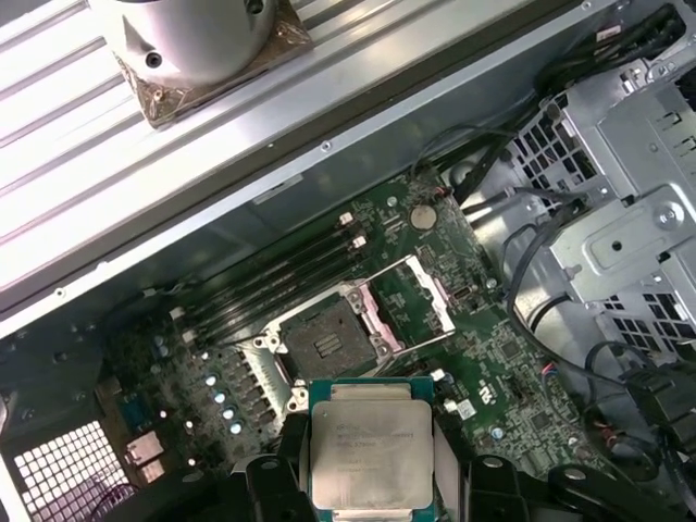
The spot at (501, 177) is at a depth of 362 millimetres.
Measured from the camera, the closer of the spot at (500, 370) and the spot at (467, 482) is the spot at (467, 482).
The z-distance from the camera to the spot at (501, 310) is 336 millimetres.
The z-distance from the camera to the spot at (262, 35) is 360 millimetres.
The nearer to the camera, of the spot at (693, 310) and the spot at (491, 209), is the spot at (693, 310).
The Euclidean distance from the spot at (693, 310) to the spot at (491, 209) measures 153 millimetres.
